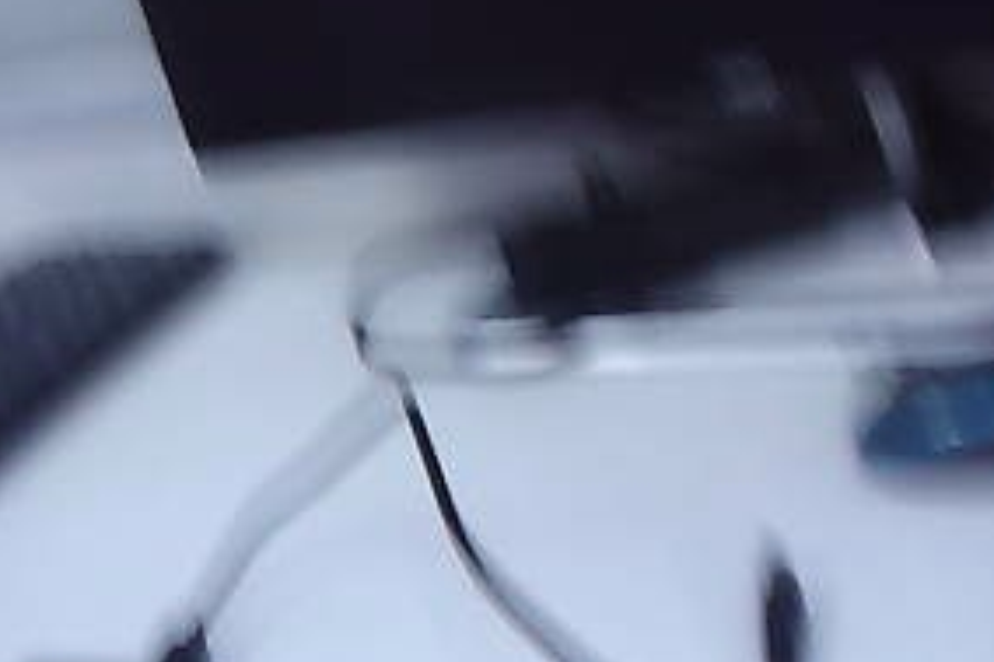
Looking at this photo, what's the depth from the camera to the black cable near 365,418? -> 67.3 centimetres
